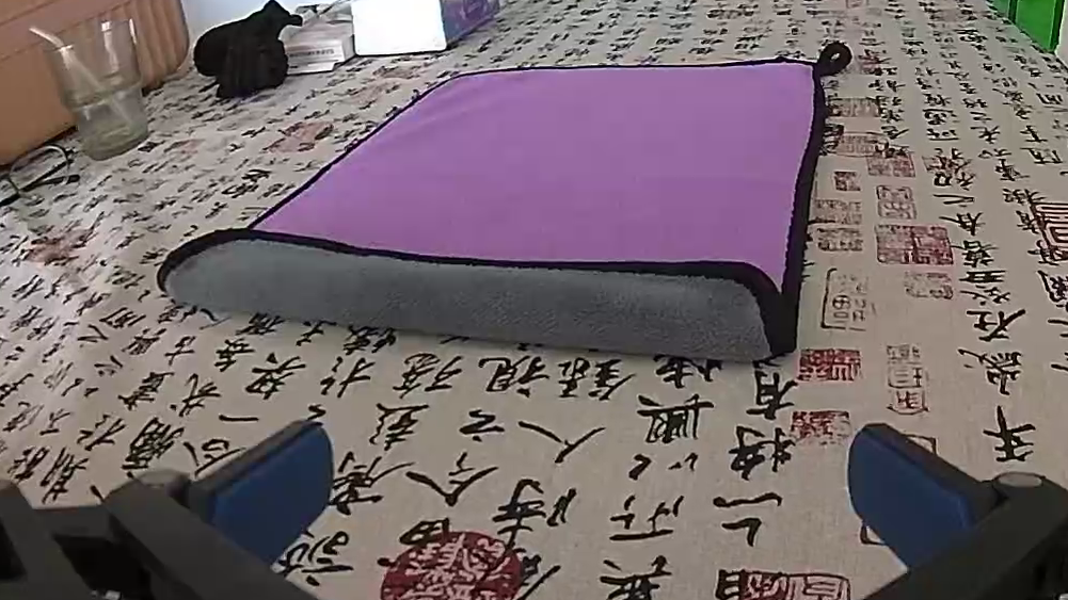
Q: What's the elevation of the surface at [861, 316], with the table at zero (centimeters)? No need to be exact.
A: 0
